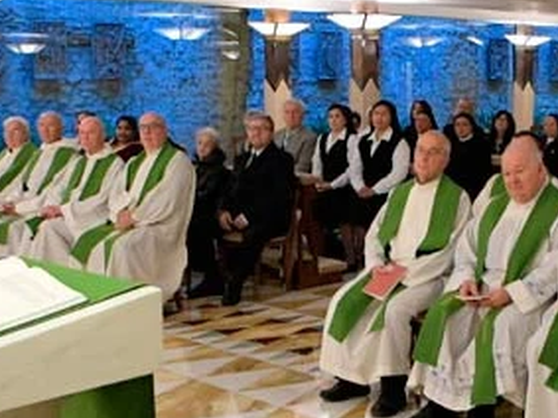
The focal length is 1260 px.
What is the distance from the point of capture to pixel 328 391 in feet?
21.6

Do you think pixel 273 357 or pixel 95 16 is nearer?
pixel 273 357

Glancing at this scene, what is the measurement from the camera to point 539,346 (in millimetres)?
5525

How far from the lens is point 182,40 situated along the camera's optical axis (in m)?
18.2

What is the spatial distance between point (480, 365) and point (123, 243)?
386 cm

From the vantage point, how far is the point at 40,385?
245 cm

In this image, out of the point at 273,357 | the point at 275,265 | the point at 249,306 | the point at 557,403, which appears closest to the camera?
the point at 557,403

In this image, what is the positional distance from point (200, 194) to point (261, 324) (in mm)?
1838

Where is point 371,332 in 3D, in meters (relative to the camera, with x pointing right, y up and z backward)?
(0.47, -0.62, -6.35)

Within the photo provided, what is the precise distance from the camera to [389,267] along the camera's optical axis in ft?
21.5

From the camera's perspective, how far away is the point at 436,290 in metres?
6.43

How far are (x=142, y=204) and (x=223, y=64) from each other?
9627mm

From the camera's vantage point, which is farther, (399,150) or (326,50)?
(326,50)

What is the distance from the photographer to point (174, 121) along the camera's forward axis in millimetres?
18344

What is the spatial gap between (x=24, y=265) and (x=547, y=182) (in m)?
3.90

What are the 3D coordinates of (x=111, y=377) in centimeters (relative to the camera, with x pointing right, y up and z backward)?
(-34, -34, -258)

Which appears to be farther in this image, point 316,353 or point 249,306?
point 249,306

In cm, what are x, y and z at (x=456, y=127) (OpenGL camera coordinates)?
(152, 70, -1079)

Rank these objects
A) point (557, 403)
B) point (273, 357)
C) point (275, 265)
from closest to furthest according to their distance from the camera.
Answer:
point (557, 403) → point (273, 357) → point (275, 265)

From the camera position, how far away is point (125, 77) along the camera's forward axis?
58.3 ft

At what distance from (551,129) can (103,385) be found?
8.91 meters

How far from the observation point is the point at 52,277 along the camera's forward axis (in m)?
2.76

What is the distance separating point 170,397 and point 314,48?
523 inches
